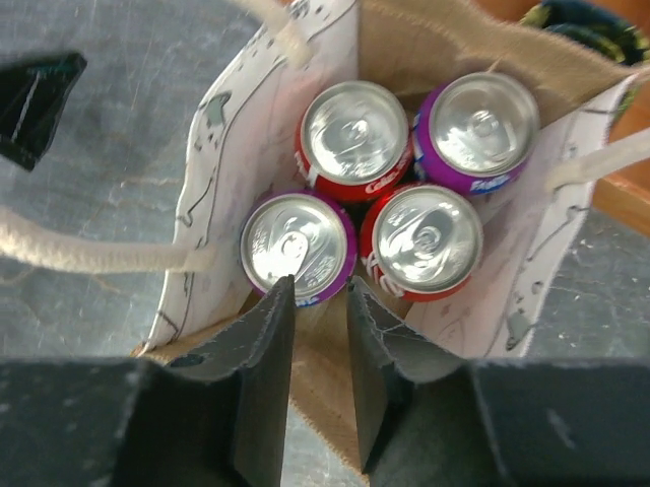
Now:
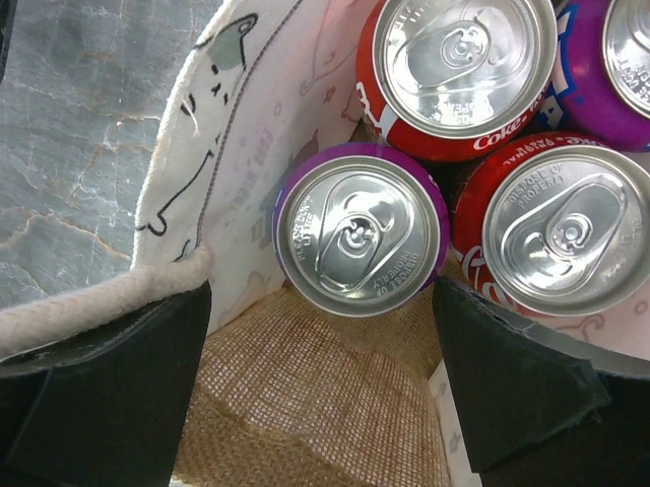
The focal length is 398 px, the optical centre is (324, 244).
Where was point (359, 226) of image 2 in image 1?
[294, 240]
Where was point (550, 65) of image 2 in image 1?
[404, 141]
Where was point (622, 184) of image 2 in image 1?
[452, 209]
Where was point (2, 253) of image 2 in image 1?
[7, 289]
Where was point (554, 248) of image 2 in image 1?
[417, 249]
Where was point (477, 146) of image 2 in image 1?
[368, 190]
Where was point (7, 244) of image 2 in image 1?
[13, 281]
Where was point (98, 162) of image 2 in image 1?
[101, 214]
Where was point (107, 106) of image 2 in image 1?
[114, 171]
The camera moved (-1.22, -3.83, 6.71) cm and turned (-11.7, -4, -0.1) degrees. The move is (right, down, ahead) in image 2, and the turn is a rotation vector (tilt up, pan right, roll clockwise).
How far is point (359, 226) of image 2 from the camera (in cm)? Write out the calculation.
In image 1: (294, 240)
Lens distortion: small
Without the rotation = (294, 240) rotated by (11.7, 4, 0.1) degrees = (322, 157)
Parallax in y = 157 − 226 = -69 px
Pixels from centre = 157 − 244 = -87 px
Depth = (focal length × move down − pixels from centre × move ahead) ÷ parallax = (398 × (-3.83) − (-87) × 6.71) ÷ (-69) = (-1524.34 − (-583.77)) ÷ (-69) = -940.57 ÷ (-69) = 13.6 cm
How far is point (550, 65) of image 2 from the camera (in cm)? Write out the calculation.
In image 1: (404, 141)
Lens distortion: small
Without the rotation = (404, 141) rotated by (11.7, 4, 0.1) degrees = (441, 45)
Parallax in x = 441 − 550 = -109 px
Pixels from centre = 441 − 324 = 117 px
Depth = (focal length × move right − pixels from centre × move ahead) ÷ parallax = (398 × (-1.22) − 117 × 6.71) ÷ (-109) = (-485.56 − 785.07) ÷ (-109) = -1270.63 ÷ (-109) = 11.7 cm
